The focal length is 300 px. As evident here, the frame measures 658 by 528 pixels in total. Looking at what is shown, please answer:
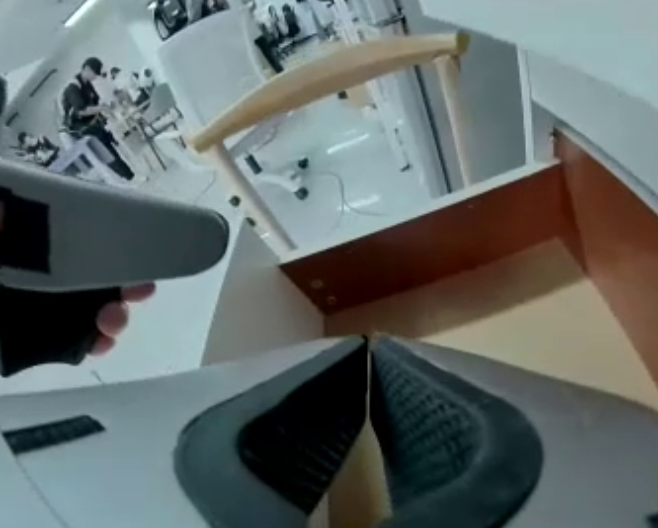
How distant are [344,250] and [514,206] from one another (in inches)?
6.31

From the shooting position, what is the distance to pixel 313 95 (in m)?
0.38

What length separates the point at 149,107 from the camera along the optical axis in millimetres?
2516

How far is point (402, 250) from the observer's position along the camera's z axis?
0.27 meters

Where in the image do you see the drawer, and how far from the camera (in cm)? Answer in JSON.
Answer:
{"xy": [425, 240], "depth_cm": 26.4}

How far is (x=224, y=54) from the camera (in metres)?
1.01

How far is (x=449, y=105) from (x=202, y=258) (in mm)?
347

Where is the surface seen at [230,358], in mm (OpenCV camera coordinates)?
(-65, 63, 199)

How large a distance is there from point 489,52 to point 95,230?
68.4 centimetres

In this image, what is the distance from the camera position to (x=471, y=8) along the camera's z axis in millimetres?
86

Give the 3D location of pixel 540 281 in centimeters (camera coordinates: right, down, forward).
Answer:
(20.0, 2.6, 25.0)

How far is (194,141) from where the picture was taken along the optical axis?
0.39 meters

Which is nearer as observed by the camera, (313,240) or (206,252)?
(206,252)

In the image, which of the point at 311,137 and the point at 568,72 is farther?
the point at 311,137

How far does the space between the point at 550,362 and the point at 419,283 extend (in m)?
0.15

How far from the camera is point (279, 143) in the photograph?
80.16 inches

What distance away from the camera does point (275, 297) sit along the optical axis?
10.77 inches

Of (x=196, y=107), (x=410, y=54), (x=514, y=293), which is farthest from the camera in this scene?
(x=196, y=107)
